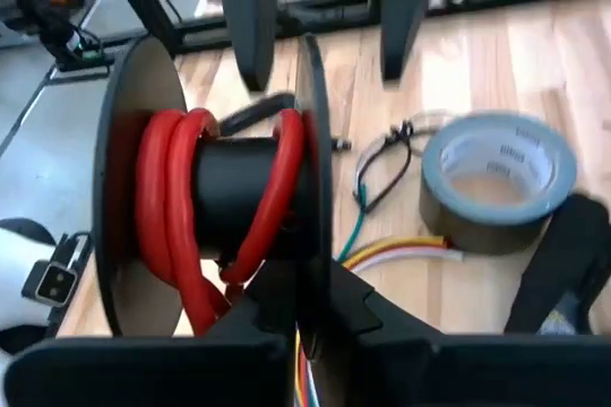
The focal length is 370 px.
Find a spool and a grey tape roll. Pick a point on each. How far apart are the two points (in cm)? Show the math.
Spool: pixel (232, 159), depth ~ 9.7 cm
Grey tape roll: pixel (497, 143), depth ~ 32.1 cm
Gap across the image ~ 22.1 cm
Depth gap = 32.1 - 9.7 = 22.4 cm
Total distance = sqrt(gap across the image**2 + depth gap**2) = sqrt(22.1**2 + 22.4**2) = 31.5 cm
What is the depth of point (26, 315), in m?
0.703
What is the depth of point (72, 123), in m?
2.058
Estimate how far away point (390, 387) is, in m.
0.046
